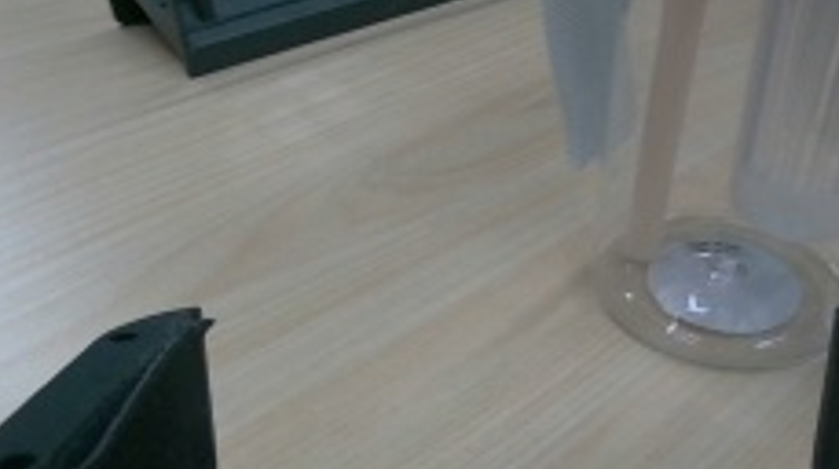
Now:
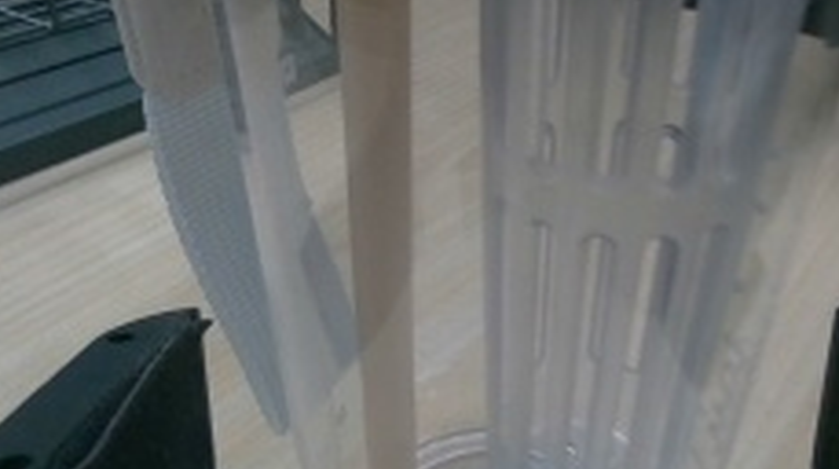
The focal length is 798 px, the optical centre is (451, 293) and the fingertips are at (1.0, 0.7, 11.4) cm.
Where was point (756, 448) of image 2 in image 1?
out of view
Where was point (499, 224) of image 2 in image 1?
out of view
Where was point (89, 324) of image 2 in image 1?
[394, 135]
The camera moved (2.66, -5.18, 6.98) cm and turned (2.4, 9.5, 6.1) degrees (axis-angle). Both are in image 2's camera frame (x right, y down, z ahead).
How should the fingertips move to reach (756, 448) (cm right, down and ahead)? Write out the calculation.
Match in image 1: out of view, so can't triangulate
Depth by eye ≈ 18.4 cm
Right of the camera = (x - centre x) * depth / focal length = (756 - 451) * 18.4 / 798 = 7.0 cm
Down from the camera = (y - centre y) * depth / focal length = (448 - 293) * 18.4 / 798 = 3.6 cm
From the fingertips = (right, down, depth) - fingertips = (7.0, 3.6, 18.4) - (1.0, 0.7, 11.4) = (6.0, 2.9, 7.0) cm
Between the fingers? no
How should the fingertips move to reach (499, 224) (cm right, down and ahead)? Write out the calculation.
Match in image 1: out of view, so can't triangulate
Depth by eye ≈ 9.8 cm
Right of the camera = (x - centre x) * depth / focal length = (499 - 451) * 9.8 / 798 = 0.6 cm
Down from the camera = (y - centre y) * depth / focal length = (224 - 293) * 9.8 / 798 = -0.8 cm
From the fingertips = (right, down, depth) - fingertips = (0.6, -0.8, 9.8) - (1.0, 0.7, 11.4) = (-0.4, -1.5, -1.6) cm
Between the fingers? no
